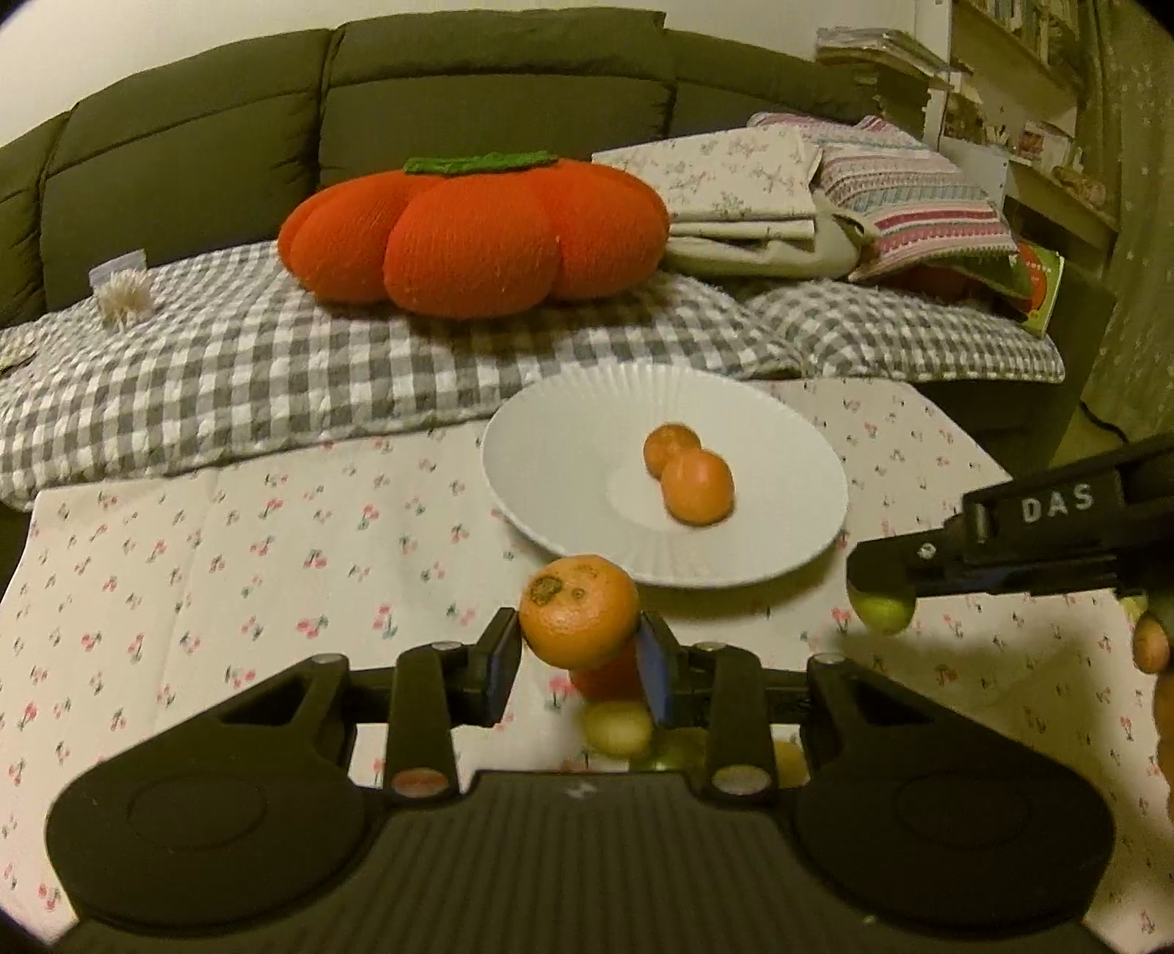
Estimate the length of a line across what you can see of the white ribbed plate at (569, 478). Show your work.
Real size ≈ 20.9 cm
Edges: (483, 439), (846, 511)
Apparent size = sqrt((846 - 483)^2 + (511 - 439)^2) = 370 px
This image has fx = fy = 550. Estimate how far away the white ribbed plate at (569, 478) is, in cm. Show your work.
Depth = focal length * real size / apparent size = 550 * 20.9 / 370 = 31.1 cm
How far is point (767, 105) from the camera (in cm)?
80.1
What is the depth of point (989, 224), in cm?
52.7
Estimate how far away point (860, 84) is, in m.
0.860
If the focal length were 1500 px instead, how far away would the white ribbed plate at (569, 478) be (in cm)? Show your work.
Depth = focal length * real size / apparent size = 1500 * 20.9 / 370 = 84.7 cm
